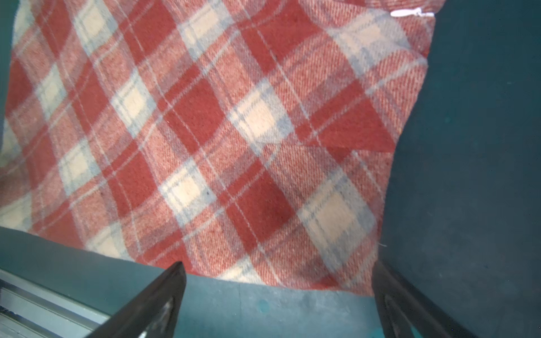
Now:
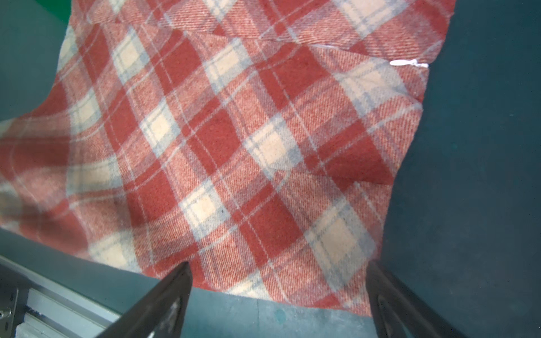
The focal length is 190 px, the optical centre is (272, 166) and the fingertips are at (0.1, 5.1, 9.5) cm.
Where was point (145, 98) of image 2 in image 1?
[115, 70]
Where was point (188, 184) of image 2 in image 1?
[168, 165]
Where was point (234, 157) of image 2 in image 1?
[218, 132]
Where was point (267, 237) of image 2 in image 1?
[256, 219]
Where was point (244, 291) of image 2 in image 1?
[235, 277]
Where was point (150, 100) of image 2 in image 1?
[121, 73]
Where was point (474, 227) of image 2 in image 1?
[466, 206]
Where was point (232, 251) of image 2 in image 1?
[217, 237]
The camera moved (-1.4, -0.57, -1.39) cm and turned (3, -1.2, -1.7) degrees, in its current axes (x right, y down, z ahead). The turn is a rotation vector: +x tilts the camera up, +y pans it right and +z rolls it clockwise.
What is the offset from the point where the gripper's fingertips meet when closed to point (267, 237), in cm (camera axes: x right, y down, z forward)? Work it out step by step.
In image 1: (256, 219)
Lens distortion: small
With the camera's turn undone = (256, 219) rotated by (-3, 1.2, 1.7) degrees = (258, 229)
Shift in x = 258 - 267 = -9 px, too small to triangulate
Depth by eye ≈ 15.7 cm
Right of the camera ≈ -0.4 cm
Down from the camera ≈ 5.5 cm
Offset = (right, down, depth) - fingertips = (-0.4, 5.5, 15.7) - (0.1, 5.1, 9.5) = (-0.5, 0.4, 6.2) cm
Between the fingers? no
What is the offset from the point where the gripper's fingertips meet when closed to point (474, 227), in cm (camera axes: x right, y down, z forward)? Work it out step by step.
In image 1: (466, 206)
Lens distortion: small
With the camera's turn undone = (466, 206) rotated by (-3, 1.2, 1.7) degrees = (476, 224)
Shift in y = 224 - 227 = -3 px, too small to triangulate
Depth by eye ≈ 13.3 cm
Right of the camera ≈ 14.2 cm
Down from the camera ≈ 4.0 cm
Offset = (right, down, depth) - fingertips = (14.2, 4.0, 13.3) - (0.1, 5.1, 9.5) = (14.1, -1.1, 3.8) cm
Between the fingers? no
